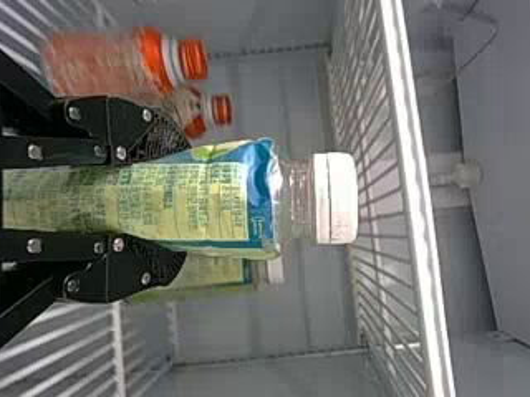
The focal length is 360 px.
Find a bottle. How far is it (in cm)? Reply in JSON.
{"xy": [133, 63], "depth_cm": 29.9}
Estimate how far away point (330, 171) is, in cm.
14.4
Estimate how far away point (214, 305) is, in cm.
56.1
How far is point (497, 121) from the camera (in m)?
0.462
